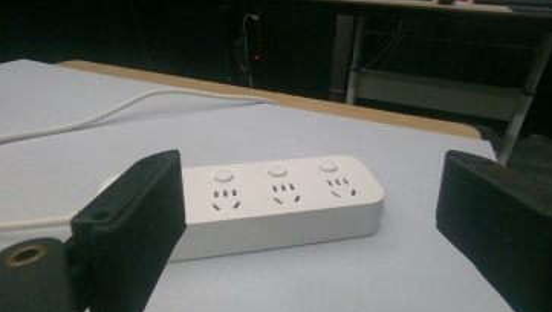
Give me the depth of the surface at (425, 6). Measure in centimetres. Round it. 107 cm
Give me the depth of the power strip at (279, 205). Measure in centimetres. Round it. 23 cm
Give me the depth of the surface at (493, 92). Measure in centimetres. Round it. 162 cm
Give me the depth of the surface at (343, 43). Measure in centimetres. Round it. 195 cm
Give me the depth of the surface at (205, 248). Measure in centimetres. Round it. 22 cm
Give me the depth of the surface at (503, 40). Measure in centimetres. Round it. 168 cm
